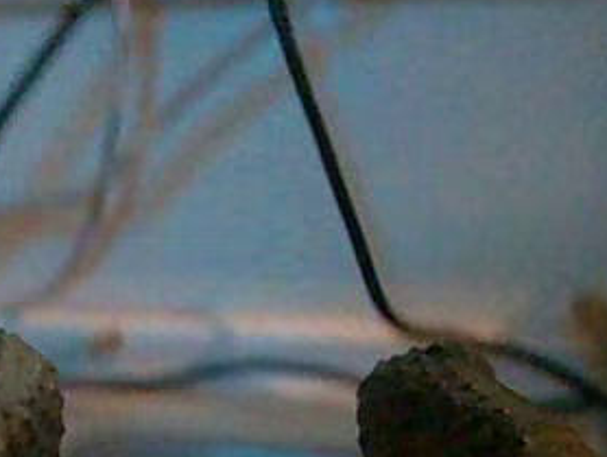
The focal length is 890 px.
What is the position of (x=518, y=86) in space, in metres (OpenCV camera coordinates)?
(0.091, -0.061, 0.402)

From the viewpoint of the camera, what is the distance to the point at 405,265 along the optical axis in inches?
16.63

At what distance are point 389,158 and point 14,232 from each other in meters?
0.192

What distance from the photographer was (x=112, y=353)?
43.7 cm

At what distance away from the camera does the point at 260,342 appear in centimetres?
43.7

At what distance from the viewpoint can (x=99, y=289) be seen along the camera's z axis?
1.450ft

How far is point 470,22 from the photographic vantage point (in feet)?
1.307

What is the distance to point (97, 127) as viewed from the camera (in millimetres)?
422

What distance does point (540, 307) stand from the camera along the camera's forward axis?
0.420 meters

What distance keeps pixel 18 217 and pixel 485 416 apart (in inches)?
15.17

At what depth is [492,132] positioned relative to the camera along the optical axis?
0.407 metres

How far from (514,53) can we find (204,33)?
0.137 m

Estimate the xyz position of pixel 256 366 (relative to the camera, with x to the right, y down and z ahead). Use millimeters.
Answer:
(-24, 69, 435)

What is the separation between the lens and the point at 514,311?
1.380 ft

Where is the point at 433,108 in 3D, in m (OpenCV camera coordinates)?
(0.056, -0.053, 0.406)

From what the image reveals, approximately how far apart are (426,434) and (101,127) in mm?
355

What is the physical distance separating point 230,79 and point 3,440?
1.150 feet
